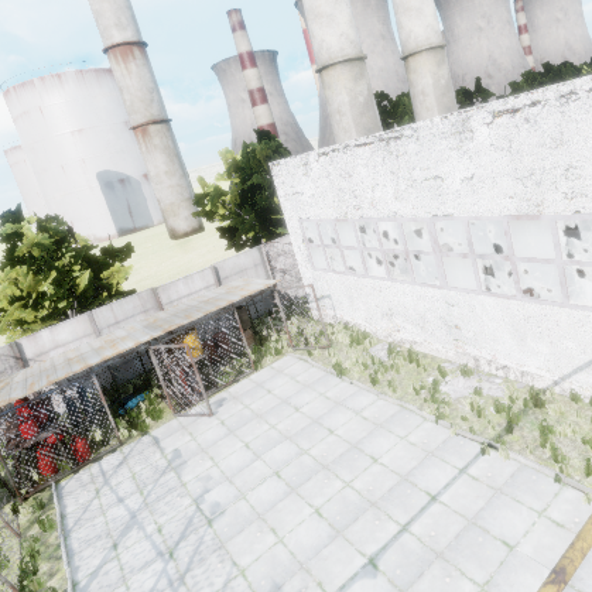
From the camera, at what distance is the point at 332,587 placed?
31.7 feet

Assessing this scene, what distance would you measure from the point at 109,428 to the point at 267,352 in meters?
6.49

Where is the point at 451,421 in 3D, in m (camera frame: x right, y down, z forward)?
(4.39, 3.44, 12.85)

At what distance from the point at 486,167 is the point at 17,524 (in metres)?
16.7

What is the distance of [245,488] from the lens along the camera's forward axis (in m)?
13.1

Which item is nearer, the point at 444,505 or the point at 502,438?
the point at 444,505

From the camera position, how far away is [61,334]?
20.9 meters

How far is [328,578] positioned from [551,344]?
7807mm

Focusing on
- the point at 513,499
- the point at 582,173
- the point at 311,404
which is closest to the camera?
the point at 582,173

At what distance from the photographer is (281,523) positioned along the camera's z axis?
38.1 feet

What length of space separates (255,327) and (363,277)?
7501 mm

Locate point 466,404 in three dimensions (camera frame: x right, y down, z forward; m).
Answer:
(4.93, 3.05, 13.06)

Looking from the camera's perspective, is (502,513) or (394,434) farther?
(394,434)

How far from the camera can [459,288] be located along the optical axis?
1393cm

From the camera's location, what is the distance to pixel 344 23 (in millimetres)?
22294

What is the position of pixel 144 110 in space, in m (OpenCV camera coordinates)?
(-21.00, -26.13, 62.59)

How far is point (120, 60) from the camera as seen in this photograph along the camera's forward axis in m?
60.5

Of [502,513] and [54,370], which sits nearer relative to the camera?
[502,513]

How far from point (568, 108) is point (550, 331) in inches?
230

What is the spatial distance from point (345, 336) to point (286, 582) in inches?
407

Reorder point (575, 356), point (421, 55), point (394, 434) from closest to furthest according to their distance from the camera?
point (575, 356) → point (394, 434) → point (421, 55)

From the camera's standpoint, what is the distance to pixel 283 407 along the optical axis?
53.5 feet

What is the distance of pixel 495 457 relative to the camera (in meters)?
11.2
